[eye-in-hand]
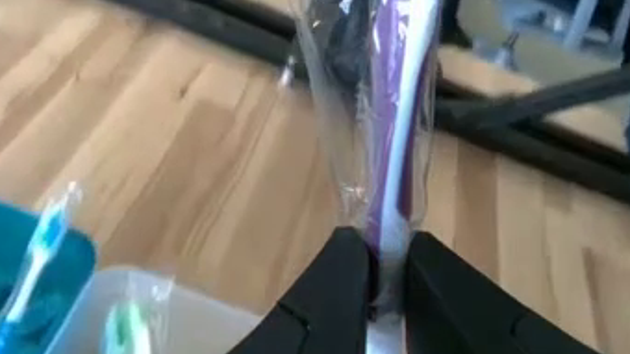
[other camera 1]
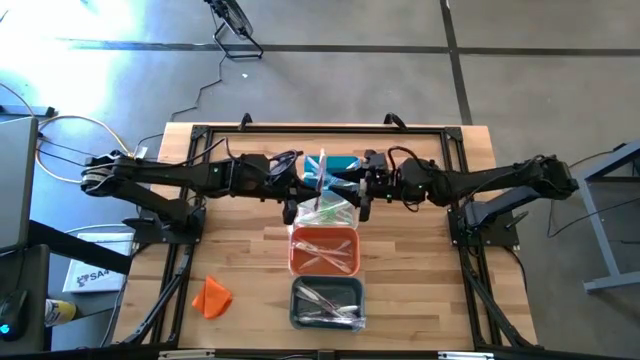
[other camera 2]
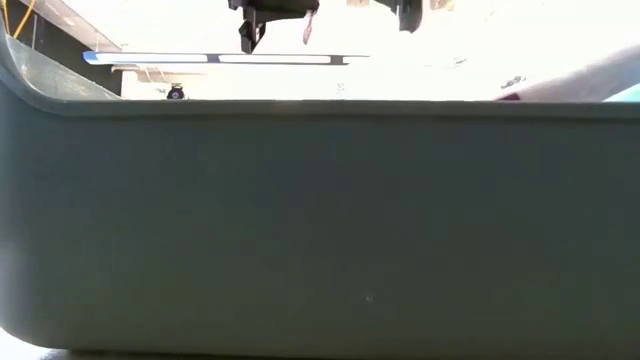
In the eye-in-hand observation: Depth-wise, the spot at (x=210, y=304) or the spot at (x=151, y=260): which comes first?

The spot at (x=210, y=304) sits closer.

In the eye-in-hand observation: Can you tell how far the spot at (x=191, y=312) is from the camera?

About 332 millimetres.

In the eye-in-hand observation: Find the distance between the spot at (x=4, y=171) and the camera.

It's about 430 millimetres away.

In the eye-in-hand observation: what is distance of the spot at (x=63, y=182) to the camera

The depth is 440 millimetres.

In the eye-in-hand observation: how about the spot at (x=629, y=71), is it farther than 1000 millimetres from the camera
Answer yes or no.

no

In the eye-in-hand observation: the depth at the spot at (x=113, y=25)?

It's roughly 586 millimetres from the lens.

